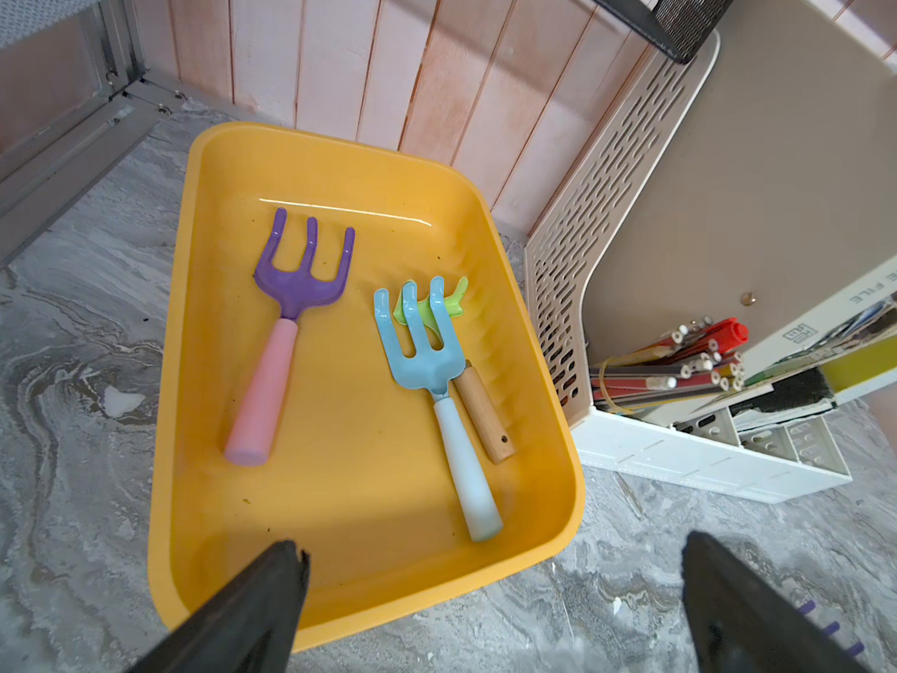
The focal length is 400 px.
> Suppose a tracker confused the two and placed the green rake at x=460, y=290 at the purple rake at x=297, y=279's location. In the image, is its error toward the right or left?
left
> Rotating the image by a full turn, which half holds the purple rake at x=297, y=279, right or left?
left
